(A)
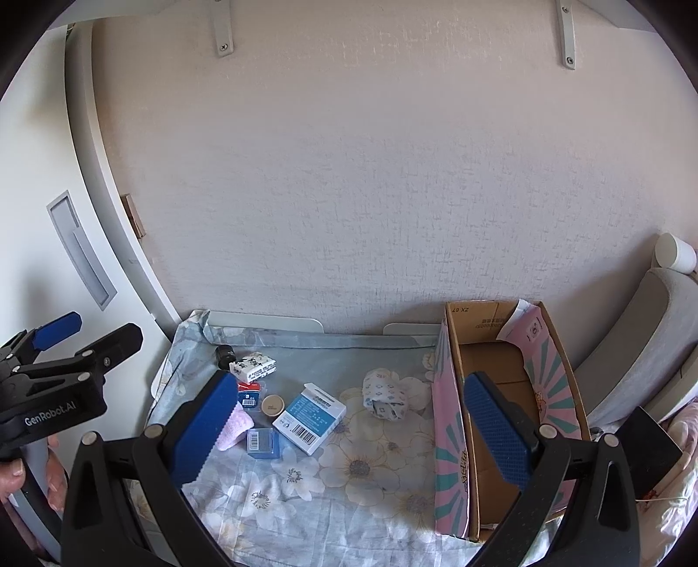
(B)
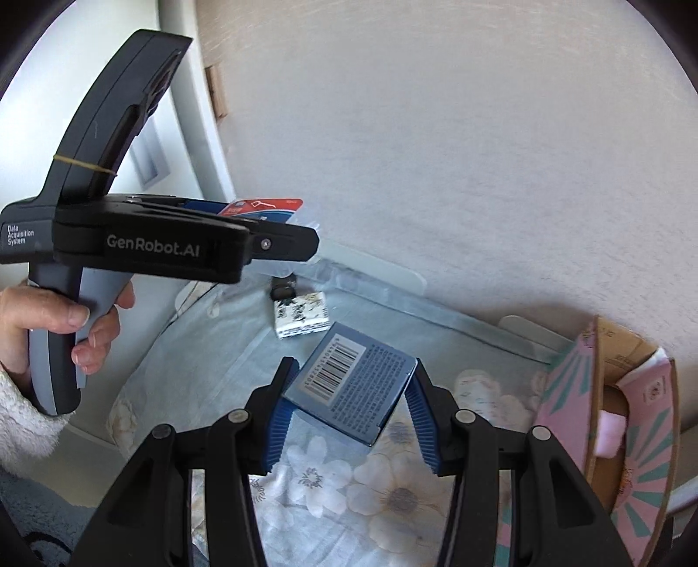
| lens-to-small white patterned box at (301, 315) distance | 29.2 cm |
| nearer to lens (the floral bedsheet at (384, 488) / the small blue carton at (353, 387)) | the small blue carton |
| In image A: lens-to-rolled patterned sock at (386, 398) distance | 31.9 cm |
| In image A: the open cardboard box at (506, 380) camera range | 35.3 cm |
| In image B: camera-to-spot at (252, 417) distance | 7.4 cm |
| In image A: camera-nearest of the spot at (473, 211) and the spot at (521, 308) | the spot at (473, 211) |
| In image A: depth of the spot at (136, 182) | 28.5 cm |
